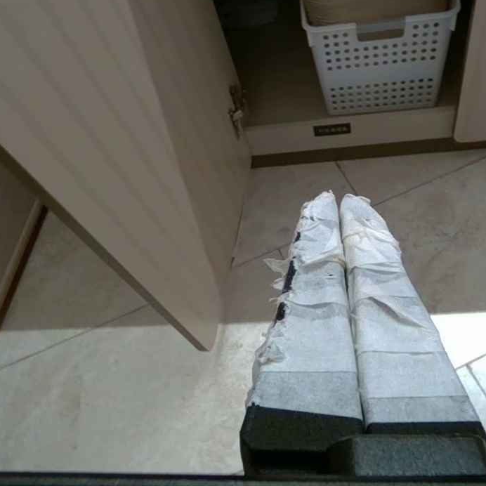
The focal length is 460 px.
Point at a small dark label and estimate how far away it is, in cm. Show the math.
Position in the image: (325, 130)
Opposite edges: (314, 131), (350, 128)
Apparent size = sqrt((350 - 314)^2 + (131 - 128)^2) = 36 px
True size: about 7.1 cm
Depth = focal length * true size / apparent size = 460 * 7.1 / 36 = 90.7 cm
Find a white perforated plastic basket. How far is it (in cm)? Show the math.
Position in the image: (378, 74)
Opposite edges: (315, 61), (449, 42)
Apparent size = sqrt((449 - 315)^2 + (61 - 42)^2) = 135 px
True size: about 23.3 cm
Depth = focal length * true size / apparent size = 460 * 23.3 / 135 = 79.4 cm
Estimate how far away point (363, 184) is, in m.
0.925
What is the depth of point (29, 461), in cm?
72.4
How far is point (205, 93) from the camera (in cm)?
70.3
